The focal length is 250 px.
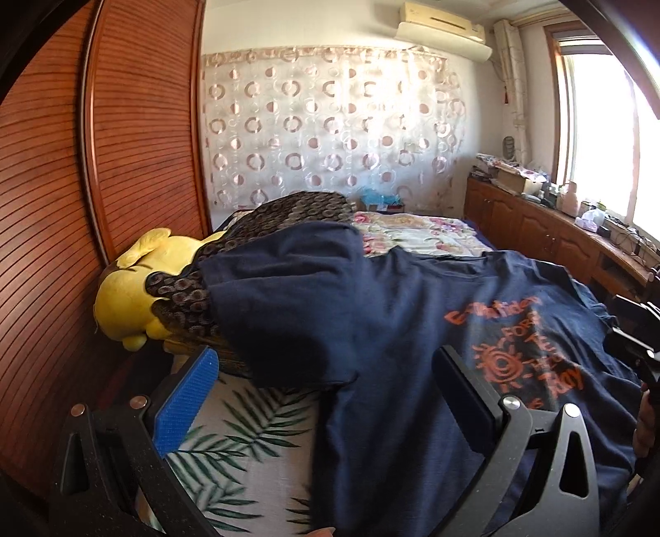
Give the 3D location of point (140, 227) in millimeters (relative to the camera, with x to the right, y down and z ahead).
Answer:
(-603, -166, 669)

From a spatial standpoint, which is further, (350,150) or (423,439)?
(350,150)

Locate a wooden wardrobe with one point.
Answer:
[103, 165]

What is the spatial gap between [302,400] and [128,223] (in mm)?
761

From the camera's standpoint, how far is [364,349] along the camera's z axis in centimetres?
24.1

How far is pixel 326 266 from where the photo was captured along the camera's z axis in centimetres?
24.6

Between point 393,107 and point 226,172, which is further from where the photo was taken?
point 226,172

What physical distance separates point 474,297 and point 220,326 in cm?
32.3

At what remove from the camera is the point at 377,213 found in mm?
1477

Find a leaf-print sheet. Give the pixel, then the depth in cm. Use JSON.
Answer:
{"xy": [247, 434], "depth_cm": 17.5}

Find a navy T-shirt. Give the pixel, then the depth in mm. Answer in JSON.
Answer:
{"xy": [392, 314], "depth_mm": 287}

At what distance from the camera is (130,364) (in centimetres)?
47.1

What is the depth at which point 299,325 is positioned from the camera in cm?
19.2

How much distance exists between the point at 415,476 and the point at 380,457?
0.102 feet

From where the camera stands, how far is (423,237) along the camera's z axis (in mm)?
1224

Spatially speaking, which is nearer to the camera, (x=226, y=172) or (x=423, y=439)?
(x=423, y=439)

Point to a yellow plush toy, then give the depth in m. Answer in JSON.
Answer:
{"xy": [136, 289], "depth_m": 0.452}

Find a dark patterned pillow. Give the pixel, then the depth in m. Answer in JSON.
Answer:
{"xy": [289, 210], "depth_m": 0.369}

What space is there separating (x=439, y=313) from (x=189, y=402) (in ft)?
0.95

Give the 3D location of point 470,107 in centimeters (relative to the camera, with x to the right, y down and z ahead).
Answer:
(131.1, -151.7, 160.5)

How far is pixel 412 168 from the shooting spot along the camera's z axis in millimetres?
1933

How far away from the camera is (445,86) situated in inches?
60.09
